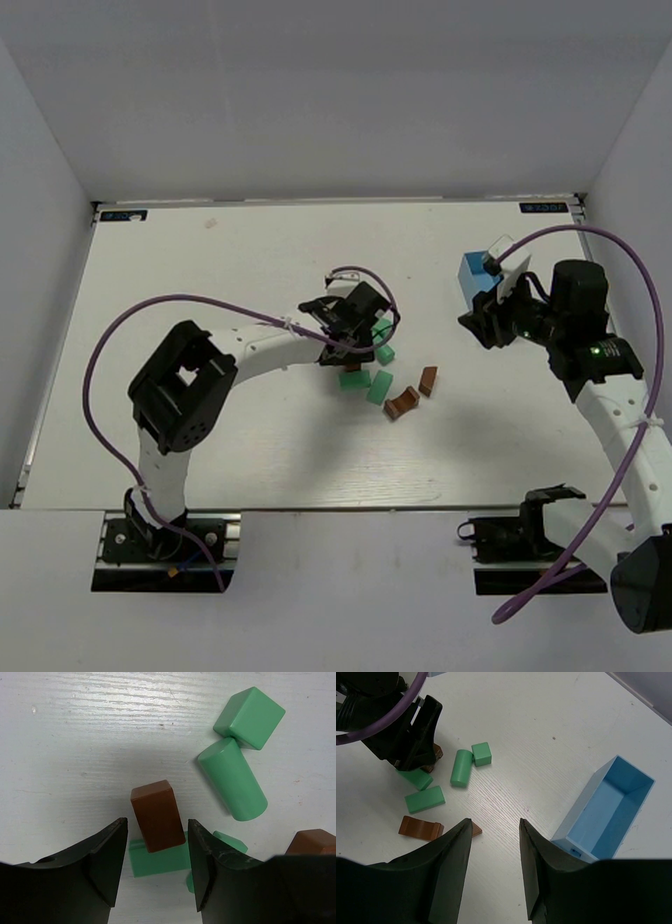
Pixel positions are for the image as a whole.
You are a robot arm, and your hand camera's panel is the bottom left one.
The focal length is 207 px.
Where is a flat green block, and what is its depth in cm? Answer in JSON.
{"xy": [158, 863], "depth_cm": 17.2}
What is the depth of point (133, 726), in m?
0.153
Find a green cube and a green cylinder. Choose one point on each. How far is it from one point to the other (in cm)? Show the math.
Green cube: at (249, 718), depth ≈ 13.2 cm
Green cylinder: at (232, 778), depth ≈ 14.4 cm
Gap across the image ≈ 3.9 cm
Depth gap = 14.4 - 13.2 = 1.2 cm
Straight-line distance = √(gap across the image² + depth gap²) = √(3.9² + 1.2²) = 4.1 cm
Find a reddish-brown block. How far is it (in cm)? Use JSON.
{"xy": [158, 816], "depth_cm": 14.2}
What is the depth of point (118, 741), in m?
0.155
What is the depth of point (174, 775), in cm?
16.7
